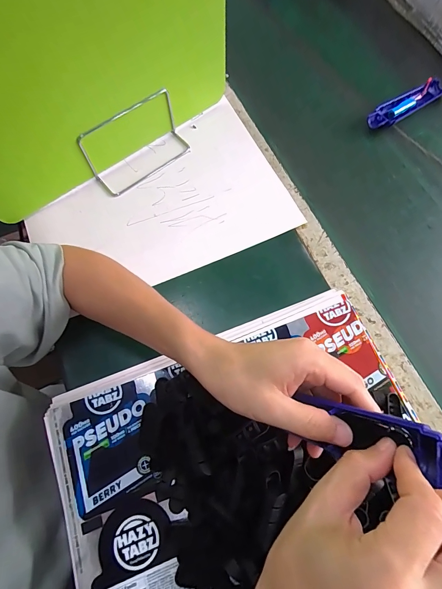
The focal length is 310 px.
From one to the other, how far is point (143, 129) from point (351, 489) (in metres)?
0.57

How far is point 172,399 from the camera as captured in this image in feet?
1.09

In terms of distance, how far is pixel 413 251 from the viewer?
0.44 metres

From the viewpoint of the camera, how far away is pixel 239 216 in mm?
449

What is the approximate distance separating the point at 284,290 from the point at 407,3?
65.8 cm

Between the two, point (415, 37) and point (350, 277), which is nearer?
point (350, 277)

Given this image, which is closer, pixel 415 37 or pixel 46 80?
pixel 46 80

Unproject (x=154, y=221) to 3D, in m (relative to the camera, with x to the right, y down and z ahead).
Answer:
(-0.097, -0.106, 0.452)

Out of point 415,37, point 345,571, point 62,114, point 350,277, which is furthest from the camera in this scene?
point 415,37

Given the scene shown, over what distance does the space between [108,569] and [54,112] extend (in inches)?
18.48

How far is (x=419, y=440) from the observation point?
0.20m

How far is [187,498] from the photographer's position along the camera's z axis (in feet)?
1.00

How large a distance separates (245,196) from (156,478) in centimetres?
37.9

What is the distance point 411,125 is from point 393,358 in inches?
15.97

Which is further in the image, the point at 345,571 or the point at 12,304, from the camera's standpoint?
the point at 12,304

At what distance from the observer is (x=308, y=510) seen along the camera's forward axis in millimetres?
189

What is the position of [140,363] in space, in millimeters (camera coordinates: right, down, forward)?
(-98, 84, 377)

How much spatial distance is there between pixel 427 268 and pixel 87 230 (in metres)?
0.48

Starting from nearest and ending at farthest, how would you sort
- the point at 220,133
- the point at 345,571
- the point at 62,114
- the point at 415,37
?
the point at 345,571 < the point at 62,114 < the point at 220,133 < the point at 415,37

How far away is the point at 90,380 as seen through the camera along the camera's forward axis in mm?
371

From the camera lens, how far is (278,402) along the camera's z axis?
22.4cm

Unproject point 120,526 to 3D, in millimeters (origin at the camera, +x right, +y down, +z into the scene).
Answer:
(-99, 229, 307)

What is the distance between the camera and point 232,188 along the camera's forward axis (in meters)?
0.47
